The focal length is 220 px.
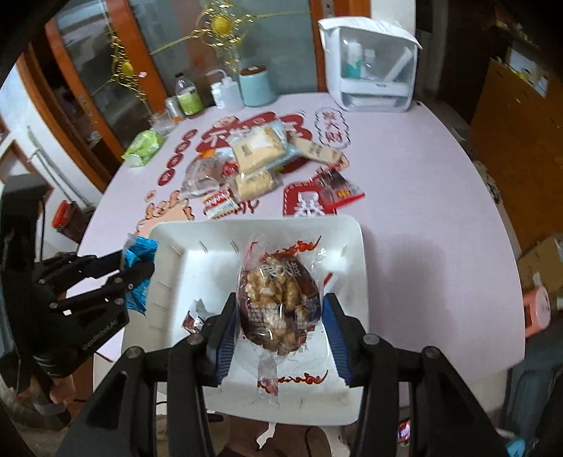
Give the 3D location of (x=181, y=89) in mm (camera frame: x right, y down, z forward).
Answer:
(-352, -531, 547)

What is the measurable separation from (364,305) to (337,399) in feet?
0.46

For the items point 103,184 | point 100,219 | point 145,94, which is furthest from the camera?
point 103,184

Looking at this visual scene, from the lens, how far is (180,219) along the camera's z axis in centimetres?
40.9

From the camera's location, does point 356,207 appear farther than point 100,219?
No

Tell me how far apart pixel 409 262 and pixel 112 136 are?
1.33m

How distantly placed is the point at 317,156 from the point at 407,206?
20.3 centimetres

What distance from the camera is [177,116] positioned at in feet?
2.08

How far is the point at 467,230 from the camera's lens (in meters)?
0.30

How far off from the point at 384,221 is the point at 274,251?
28.5cm

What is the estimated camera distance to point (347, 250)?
0.965ft

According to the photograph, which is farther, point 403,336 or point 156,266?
point 156,266

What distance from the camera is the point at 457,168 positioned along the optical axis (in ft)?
1.25

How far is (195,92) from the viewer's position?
575mm

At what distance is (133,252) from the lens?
0.16 meters

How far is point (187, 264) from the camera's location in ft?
1.15

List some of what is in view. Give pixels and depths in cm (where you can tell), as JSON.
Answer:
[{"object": "white dispenser box", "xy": [369, 70], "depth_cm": 41.3}, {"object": "tray", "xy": [253, 225], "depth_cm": 28.7}, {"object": "round pink table", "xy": [422, 183], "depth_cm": 37.1}, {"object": "small dark-red wrapper", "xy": [193, 320], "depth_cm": 28.5}, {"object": "pink stool", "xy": [536, 302]}, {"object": "blue canister", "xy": [254, 88], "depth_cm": 54.3}]

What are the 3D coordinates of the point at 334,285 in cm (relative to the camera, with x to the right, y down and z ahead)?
(7.5, 6.2, 29.8)
